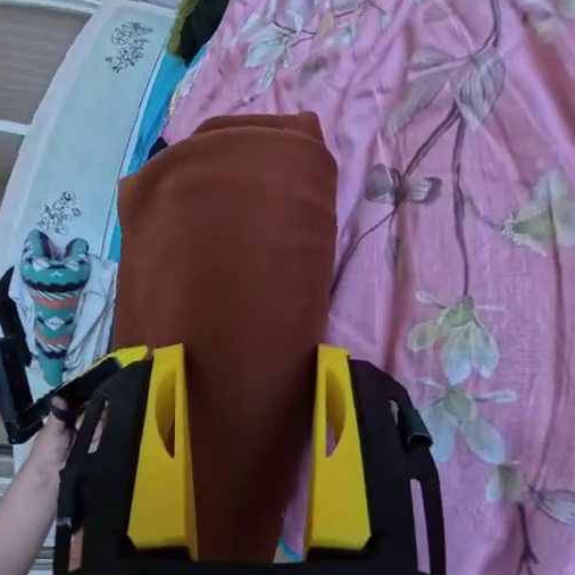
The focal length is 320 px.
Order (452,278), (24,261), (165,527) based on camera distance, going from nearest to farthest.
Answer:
1. (165,527)
2. (452,278)
3. (24,261)

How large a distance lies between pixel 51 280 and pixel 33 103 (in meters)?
1.216

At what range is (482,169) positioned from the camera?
12.4 cm

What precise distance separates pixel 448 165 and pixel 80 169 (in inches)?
55.71

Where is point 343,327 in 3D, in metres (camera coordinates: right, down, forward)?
(0.030, 0.021, 0.165)

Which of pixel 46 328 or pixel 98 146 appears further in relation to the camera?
pixel 98 146

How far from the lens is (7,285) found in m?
0.592

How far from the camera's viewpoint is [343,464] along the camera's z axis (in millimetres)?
68

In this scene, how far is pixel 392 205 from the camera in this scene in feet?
0.527

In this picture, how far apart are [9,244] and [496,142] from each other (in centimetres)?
142.5

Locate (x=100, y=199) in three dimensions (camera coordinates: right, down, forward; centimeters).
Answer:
(-75.9, -39.5, 115.8)

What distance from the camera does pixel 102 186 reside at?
3.819 feet

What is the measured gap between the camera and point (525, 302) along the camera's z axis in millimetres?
100

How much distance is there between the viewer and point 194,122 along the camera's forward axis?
1.655ft

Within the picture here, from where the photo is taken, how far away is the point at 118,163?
3.968 ft

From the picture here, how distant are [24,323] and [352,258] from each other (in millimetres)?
795

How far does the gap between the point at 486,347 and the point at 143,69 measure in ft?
5.914

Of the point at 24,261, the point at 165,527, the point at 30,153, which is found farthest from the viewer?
the point at 30,153

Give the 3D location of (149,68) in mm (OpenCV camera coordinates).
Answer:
(-641, -1130, 1311)

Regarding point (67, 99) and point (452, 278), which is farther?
point (67, 99)

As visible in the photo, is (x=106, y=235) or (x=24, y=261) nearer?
(x=24, y=261)

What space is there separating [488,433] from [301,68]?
0.325 meters

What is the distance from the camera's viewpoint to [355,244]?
174 millimetres
